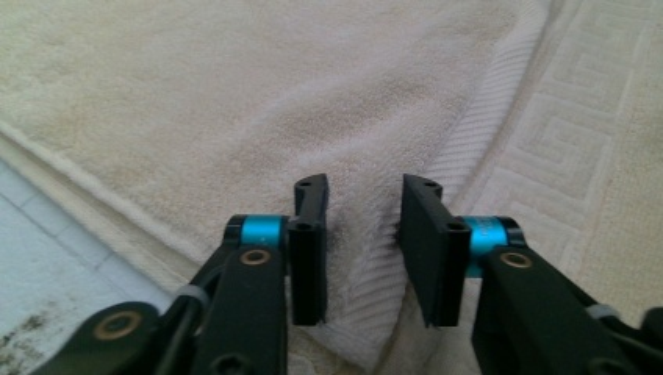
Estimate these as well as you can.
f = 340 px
1. hey which is further back, pixel (247, 66) or pixel (103, 236)
[A] pixel (247, 66) [B] pixel (103, 236)
[A] pixel (247, 66)
2. Along the camera's optical axis, how much farther is pixel (336, 55) than pixel (607, 160)?
[A] 44 mm [B] 22 mm
[A] 44 mm
3. Which is more close to camera, pixel (107, 47) or pixel (582, 142)?
[A] pixel (107, 47) [B] pixel (582, 142)
[B] pixel (582, 142)
